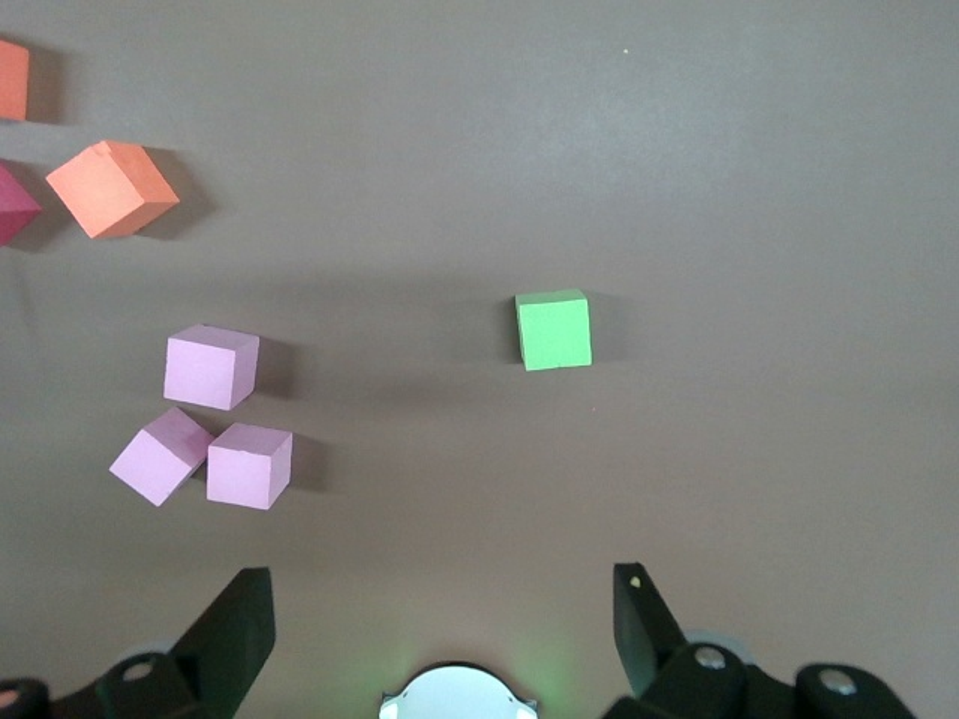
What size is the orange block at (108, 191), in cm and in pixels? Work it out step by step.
Real size ~ 8.0 cm
Opposite edges: (73, 216), (151, 162)
Apparent size = sqrt((151 - 73)**2 + (216 - 162)**2) = 95 px
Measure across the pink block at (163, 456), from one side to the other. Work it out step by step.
Real size ~ 6.0 cm
Opposite edges: (138, 435), (188, 476)
Apparent size = sqrt((188 - 138)**2 + (476 - 435)**2) = 65 px
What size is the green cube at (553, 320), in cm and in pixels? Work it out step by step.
Real size ~ 6.6 cm
Opposite edges: (550, 293), (558, 367)
Apparent size = sqrt((558 - 550)**2 + (367 - 293)**2) = 74 px
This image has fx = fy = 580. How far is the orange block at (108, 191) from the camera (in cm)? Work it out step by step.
Depth = focal length * real size / apparent size = 580 * 8.0 / 95 = 48.8 cm
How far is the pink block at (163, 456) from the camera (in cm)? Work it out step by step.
Depth = focal length * real size / apparent size = 580 * 6.0 / 65 = 53.5 cm
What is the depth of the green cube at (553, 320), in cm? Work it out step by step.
Depth = focal length * real size / apparent size = 580 * 6.6 / 74 = 51.7 cm
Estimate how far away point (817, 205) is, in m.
0.524
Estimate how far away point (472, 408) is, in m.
0.591
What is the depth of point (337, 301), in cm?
56.7
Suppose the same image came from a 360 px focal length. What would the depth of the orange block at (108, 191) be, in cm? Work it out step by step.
Depth = focal length * real size / apparent size = 360 * 8.0 / 95 = 30.3 cm
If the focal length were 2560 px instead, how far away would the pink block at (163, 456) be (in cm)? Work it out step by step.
Depth = focal length * real size / apparent size = 2560 * 6.0 / 65 = 236.3 cm
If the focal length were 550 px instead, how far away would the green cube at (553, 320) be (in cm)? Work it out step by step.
Depth = focal length * real size / apparent size = 550 * 6.6 / 74 = 49.1 cm
